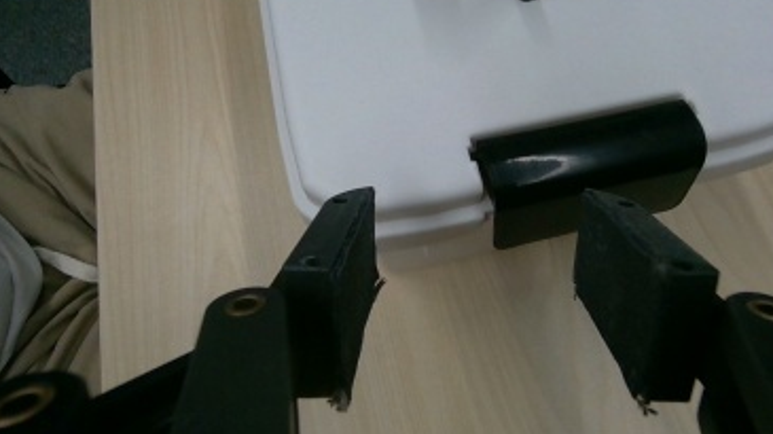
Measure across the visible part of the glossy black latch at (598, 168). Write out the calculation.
Real size ≈ 6.7 cm
Edge pixels: (489, 194), (705, 143)
Size in pixels = √((705 - 489)² + (194 - 143)²) = 222 px
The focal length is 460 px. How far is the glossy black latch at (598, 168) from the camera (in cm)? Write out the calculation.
Distance from the camera = focal length × real size / size in pixels = 460 × 6.7 / 222 = 13.9 cm
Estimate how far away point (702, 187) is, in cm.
29.1
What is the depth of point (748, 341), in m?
0.061
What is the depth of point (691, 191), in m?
0.290
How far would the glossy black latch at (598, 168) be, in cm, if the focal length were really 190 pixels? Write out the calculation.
Distance from the camera = focal length × real size / size in pixels = 190 × 6.7 / 222 = 5.7 cm
